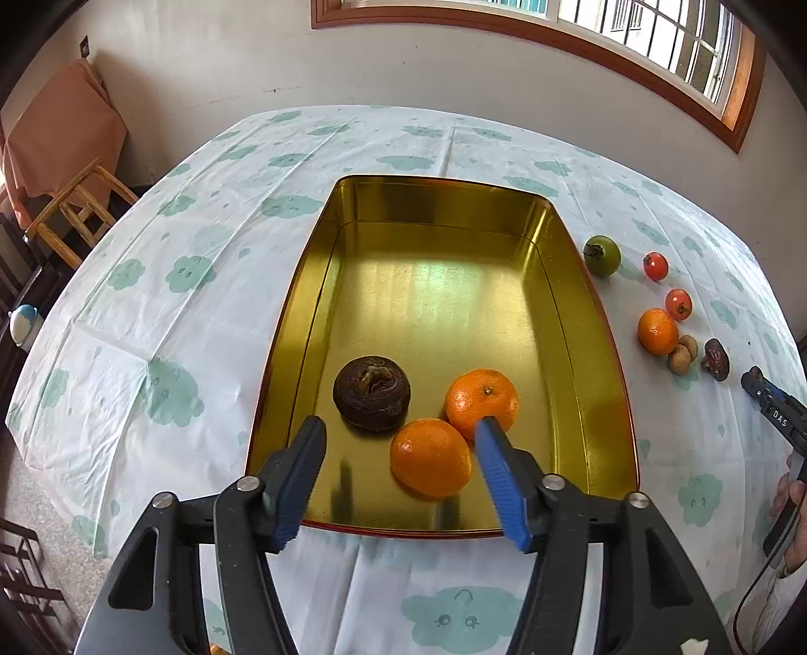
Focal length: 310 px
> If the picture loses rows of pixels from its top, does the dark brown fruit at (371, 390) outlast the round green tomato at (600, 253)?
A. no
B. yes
B
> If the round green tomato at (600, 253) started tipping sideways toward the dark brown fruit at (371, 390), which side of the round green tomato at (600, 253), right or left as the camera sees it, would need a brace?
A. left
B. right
A
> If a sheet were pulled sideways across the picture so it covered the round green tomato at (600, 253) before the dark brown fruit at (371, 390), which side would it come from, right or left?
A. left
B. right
B
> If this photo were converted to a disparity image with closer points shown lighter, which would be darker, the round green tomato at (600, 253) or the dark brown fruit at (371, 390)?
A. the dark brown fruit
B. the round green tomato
B
